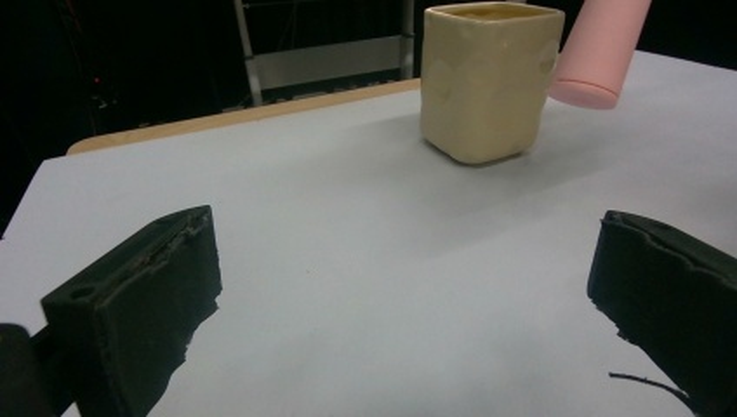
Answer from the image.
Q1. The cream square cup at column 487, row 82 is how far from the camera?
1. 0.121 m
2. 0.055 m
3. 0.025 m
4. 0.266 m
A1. 4

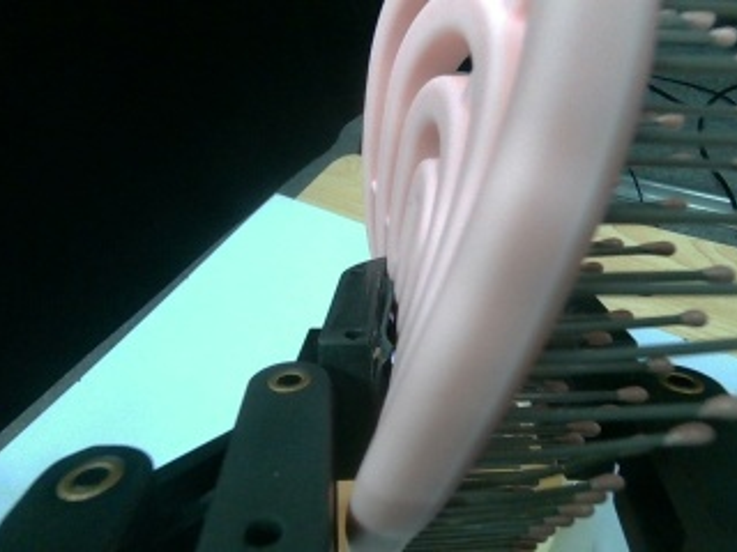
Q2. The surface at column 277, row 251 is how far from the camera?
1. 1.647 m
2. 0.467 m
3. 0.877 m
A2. 2

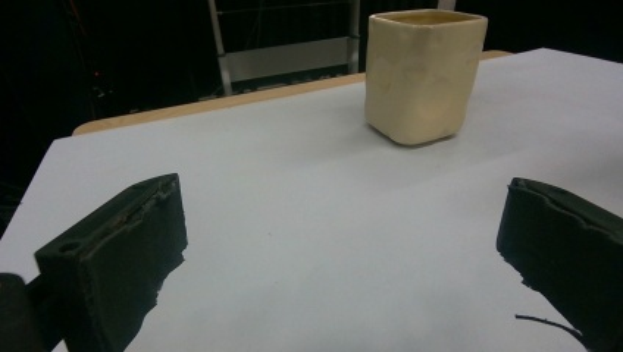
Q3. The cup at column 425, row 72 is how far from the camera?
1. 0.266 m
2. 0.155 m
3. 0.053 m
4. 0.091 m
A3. 1

